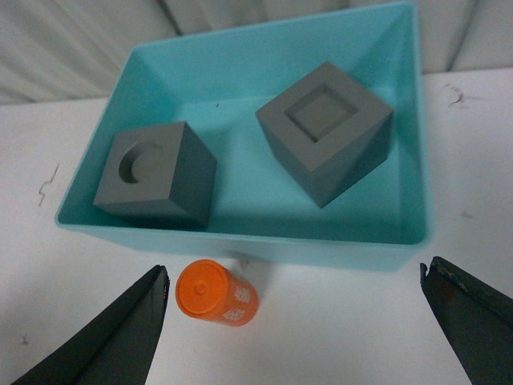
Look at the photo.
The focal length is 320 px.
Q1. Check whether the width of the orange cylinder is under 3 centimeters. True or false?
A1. False.

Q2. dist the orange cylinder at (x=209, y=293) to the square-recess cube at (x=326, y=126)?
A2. 17.7 centimeters.

